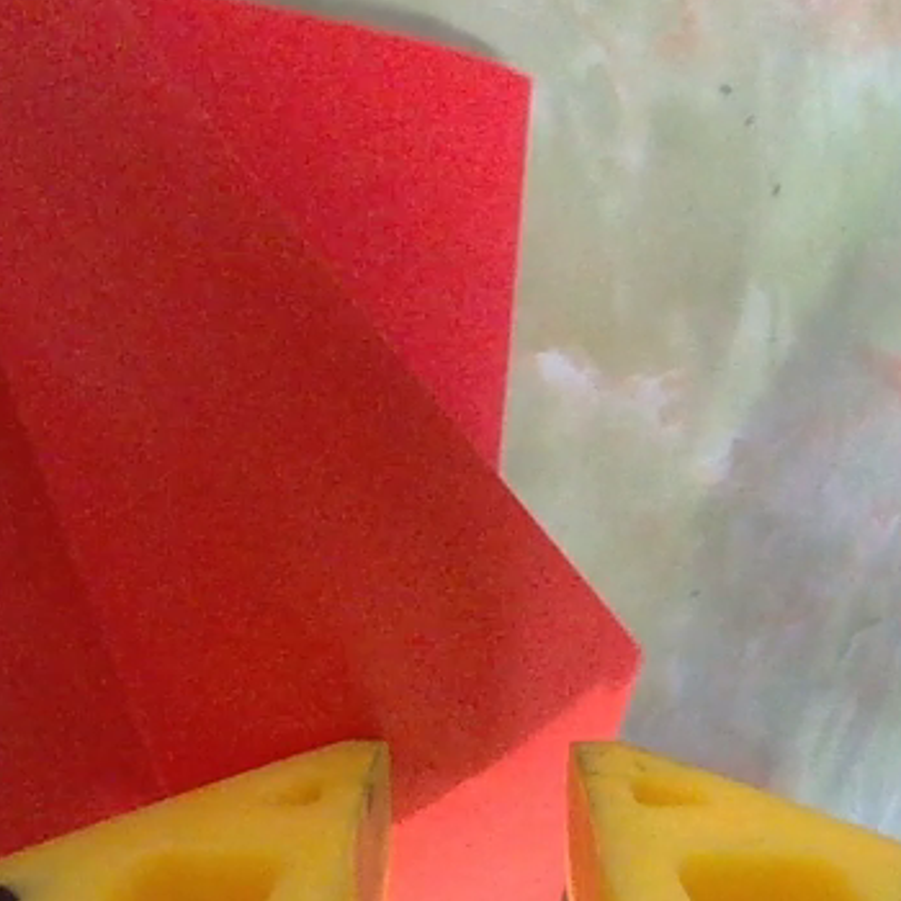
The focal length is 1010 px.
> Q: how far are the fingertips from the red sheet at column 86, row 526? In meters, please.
~0.040 meters.
